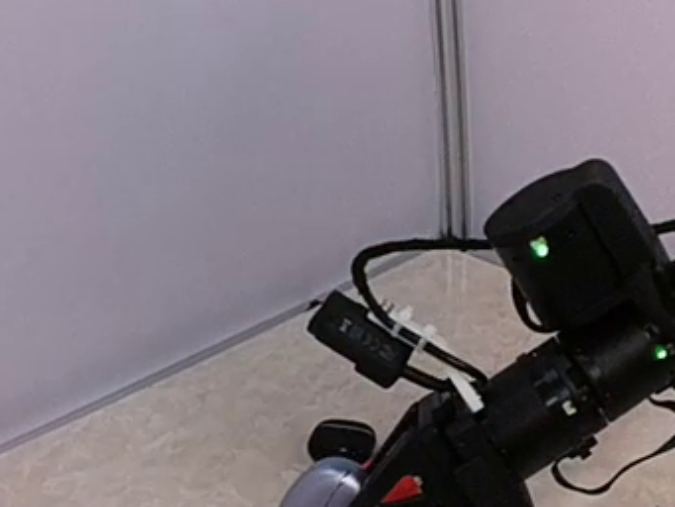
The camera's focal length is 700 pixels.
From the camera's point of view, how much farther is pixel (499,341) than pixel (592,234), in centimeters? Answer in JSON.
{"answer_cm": 39.0}
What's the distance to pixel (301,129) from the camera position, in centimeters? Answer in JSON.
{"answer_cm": 76.7}
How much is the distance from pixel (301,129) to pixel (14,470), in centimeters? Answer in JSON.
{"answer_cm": 46.4}
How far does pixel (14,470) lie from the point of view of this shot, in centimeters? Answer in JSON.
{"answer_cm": 56.9}
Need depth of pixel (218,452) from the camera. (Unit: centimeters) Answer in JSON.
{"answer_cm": 58.4}
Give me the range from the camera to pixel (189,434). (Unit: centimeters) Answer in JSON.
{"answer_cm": 61.1}
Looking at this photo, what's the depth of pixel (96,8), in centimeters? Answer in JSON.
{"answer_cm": 57.9}
